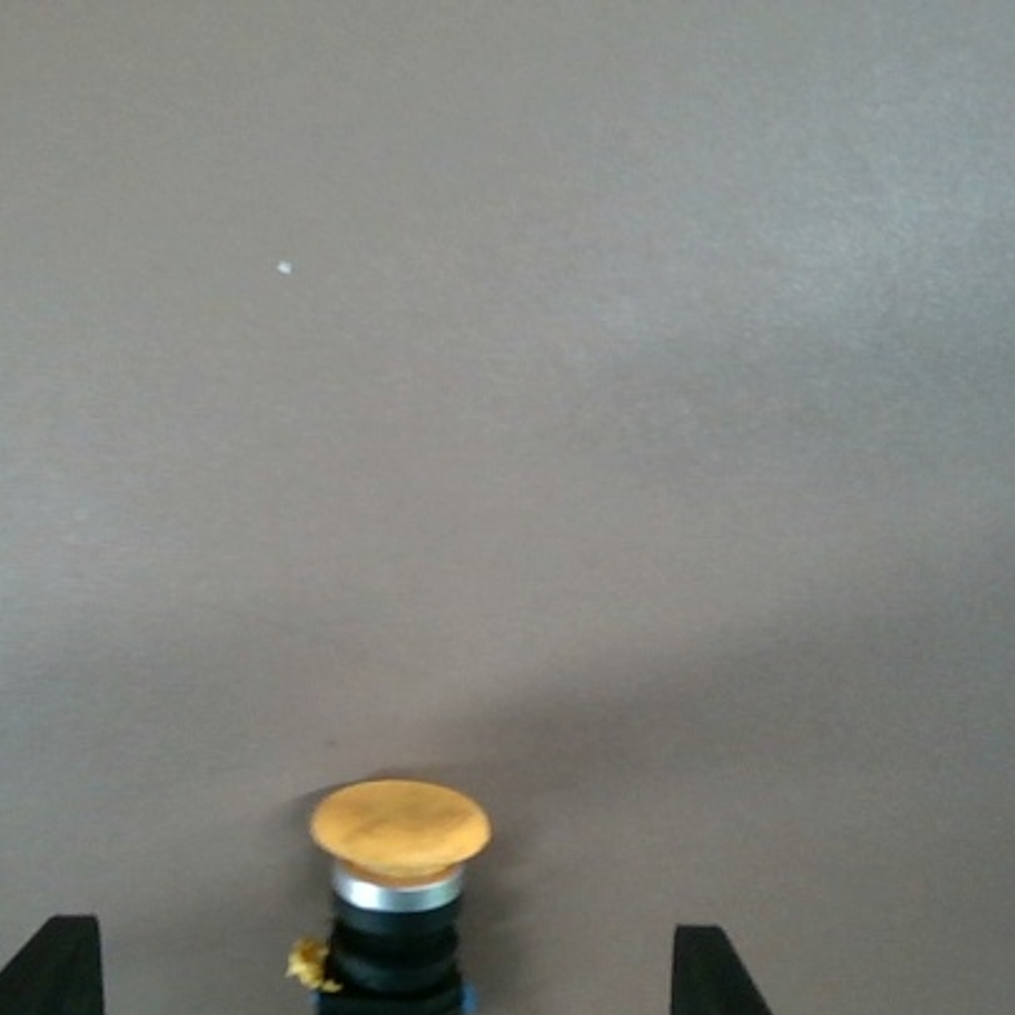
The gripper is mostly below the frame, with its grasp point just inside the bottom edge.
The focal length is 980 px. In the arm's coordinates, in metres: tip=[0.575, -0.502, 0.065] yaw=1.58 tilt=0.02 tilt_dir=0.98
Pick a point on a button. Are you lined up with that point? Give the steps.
Button: at (392, 968)
Where the gripper would land: (397, 888)
Gap right in the picture ~ -0.002 m
Gap up in the picture ~ -0.019 m
Picture right, in the arm's axes = (cos(yaw), sin(yaw)) = (cos(1.58), sin(1.58)) = (-0.009, 1.000)
Picture up, in the arm's axes = (-sin(yaw), cos(yaw)) = (-1.000, -0.009)
Move = gap right * picture right + gap up * picture up = -0.002 * (-0.009, 1.000) + (-0.019) * (-1.000, -0.009) = (0.019, -0.002) m
Goal = tip + move = (0.575, -0.502) + (0.019, -0.002) = (0.594, -0.504) m
Distance to move = sqrt(0.019**2 + (-0.002)**2) = 0.019 m
Lined up (within 0.02 m)? 0.019 < 0.02, so yes
